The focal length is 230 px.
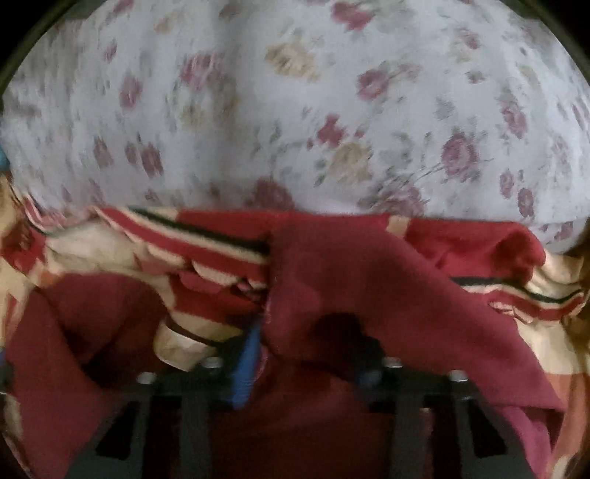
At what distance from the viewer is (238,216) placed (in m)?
0.127

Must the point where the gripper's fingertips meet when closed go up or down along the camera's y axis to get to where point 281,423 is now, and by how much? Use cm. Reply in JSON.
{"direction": "down", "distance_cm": 4.7}

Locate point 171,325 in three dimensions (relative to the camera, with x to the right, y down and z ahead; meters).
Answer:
(-0.071, 0.037, 0.111)

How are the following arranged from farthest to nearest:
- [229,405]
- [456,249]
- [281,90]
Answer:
[456,249], [281,90], [229,405]

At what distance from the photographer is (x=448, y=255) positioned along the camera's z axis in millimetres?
111

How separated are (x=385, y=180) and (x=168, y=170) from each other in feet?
0.420

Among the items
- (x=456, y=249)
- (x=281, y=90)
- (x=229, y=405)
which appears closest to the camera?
(x=229, y=405)

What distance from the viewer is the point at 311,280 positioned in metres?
0.109

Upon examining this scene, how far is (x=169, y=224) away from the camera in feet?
0.438

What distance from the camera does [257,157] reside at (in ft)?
0.353

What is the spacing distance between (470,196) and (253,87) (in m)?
0.129

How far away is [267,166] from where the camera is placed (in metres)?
0.110

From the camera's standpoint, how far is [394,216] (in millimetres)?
113

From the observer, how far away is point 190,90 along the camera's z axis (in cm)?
8.9

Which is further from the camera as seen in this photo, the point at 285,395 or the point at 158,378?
the point at 285,395

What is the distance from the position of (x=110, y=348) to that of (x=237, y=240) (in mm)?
119

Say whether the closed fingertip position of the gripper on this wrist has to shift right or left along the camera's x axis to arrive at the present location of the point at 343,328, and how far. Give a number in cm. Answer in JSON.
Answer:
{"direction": "right", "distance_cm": 2.1}

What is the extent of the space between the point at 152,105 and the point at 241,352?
0.149 metres

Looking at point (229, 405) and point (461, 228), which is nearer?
point (229, 405)

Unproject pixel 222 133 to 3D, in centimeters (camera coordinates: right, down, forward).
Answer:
(-4.0, -6.8, 10.3)

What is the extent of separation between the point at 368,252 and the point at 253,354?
0.071 meters

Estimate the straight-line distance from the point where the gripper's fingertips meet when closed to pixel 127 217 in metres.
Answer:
0.149

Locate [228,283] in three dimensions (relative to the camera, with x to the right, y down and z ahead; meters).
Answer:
(-0.038, 0.012, 0.121)

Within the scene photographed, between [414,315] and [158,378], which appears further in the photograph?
[414,315]

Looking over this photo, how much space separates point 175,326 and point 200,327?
0.049 ft

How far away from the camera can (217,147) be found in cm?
10.7

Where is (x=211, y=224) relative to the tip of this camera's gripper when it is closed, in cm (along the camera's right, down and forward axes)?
(-5.3, -5.9, 0.0)
